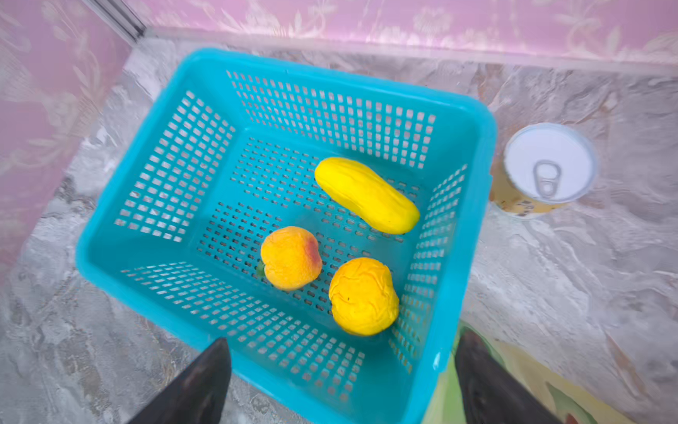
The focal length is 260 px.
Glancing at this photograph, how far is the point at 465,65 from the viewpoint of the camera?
34.9 cm

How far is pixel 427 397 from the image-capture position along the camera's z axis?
0.17 meters

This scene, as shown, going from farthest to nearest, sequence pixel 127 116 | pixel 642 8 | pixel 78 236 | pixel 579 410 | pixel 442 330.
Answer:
1. pixel 127 116
2. pixel 78 236
3. pixel 642 8
4. pixel 579 410
5. pixel 442 330

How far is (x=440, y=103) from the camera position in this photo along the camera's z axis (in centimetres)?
22.6

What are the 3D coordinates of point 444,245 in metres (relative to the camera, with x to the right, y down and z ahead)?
(0.085, 0.025, 0.210)

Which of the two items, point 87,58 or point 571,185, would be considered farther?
point 87,58

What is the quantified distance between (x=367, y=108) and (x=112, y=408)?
44.8 cm

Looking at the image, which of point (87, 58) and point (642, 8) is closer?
point (642, 8)

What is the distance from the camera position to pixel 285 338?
0.25 m

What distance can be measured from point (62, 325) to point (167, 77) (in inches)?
15.46

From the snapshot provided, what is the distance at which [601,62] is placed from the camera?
31.2 centimetres

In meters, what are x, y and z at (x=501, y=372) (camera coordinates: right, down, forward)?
(0.046, 0.043, 0.075)

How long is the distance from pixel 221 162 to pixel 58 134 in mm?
375

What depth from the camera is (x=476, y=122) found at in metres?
0.21

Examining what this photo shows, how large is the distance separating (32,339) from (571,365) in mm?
662

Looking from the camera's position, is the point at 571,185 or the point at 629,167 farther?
the point at 629,167

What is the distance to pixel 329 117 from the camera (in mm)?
301

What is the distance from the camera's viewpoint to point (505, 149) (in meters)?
0.25

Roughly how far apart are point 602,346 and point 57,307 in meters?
0.66

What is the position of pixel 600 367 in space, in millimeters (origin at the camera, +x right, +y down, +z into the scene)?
(239, 133, 241)

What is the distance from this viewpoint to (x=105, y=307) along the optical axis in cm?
36.6

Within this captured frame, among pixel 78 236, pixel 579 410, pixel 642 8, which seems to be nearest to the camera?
pixel 579 410
